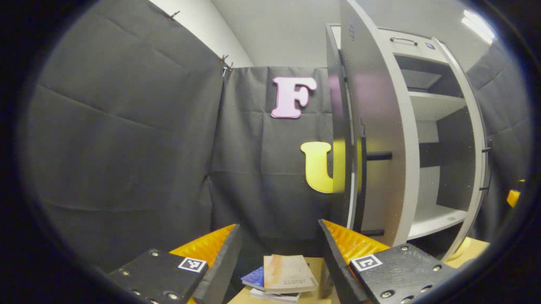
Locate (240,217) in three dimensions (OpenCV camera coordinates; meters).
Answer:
(-0.168, 0.413, 0.862)

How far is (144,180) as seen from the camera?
528 mm

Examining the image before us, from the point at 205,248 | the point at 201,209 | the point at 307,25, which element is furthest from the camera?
the point at 307,25

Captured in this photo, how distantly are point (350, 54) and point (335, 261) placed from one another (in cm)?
41.0

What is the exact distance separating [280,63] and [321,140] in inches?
92.76

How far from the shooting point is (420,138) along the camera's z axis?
1.716ft

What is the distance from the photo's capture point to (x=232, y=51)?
5.994 feet

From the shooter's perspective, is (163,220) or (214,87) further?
(214,87)

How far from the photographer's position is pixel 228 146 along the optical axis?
0.943 metres

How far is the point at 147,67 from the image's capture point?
495 millimetres

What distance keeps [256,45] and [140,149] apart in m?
2.467

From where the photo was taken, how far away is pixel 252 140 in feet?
3.111

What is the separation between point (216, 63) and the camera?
3.242 ft

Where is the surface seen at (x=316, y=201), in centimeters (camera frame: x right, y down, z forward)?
(23.9, 29.9, 83.0)

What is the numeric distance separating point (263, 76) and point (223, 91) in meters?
0.295

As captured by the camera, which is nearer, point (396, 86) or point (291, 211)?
point (396, 86)

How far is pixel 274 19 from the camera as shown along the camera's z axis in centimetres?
152.4

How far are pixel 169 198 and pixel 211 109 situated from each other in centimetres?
63.2

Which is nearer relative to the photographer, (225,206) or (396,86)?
(396,86)

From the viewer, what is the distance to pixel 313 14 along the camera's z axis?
4.388ft

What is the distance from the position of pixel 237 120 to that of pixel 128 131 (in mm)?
632

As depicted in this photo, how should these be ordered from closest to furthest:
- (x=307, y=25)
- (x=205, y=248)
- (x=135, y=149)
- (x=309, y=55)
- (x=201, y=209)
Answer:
(x=205, y=248) → (x=135, y=149) → (x=201, y=209) → (x=307, y=25) → (x=309, y=55)

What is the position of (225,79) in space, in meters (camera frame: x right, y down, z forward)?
(-0.317, -0.569, 1.053)
